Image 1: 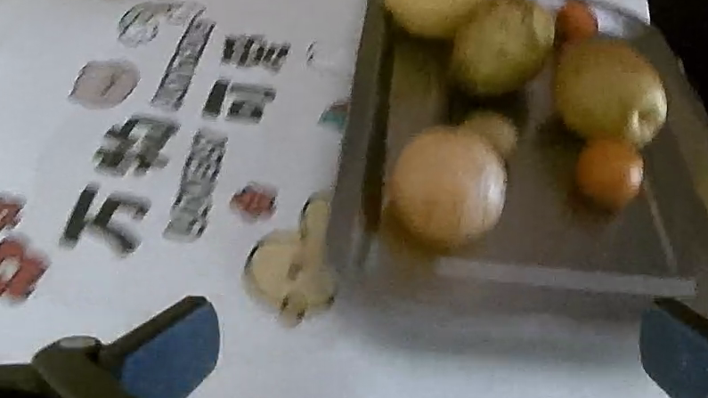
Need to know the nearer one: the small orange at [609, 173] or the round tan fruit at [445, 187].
Should be the round tan fruit.
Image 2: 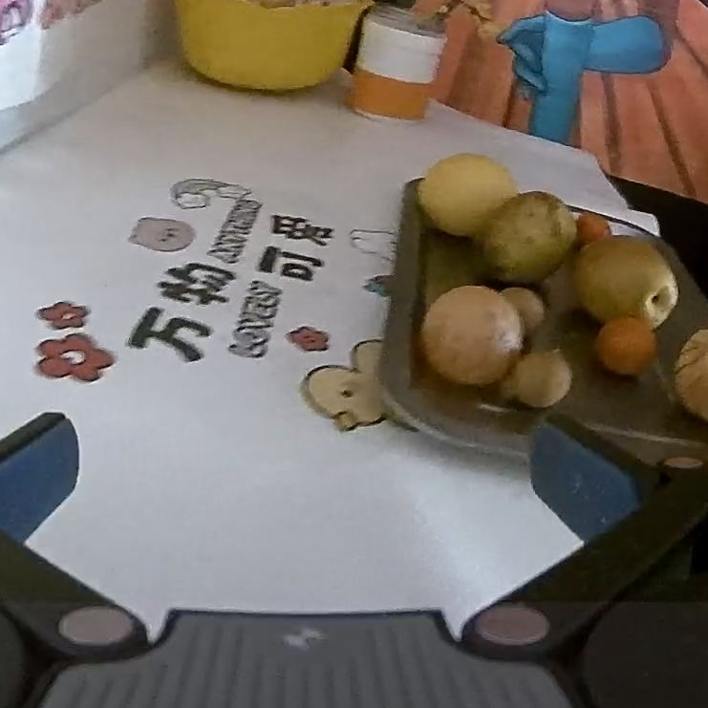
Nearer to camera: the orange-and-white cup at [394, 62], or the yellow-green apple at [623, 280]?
The yellow-green apple is closer to the camera.
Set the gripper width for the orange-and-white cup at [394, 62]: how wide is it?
About 3.2 in, judging by the image.
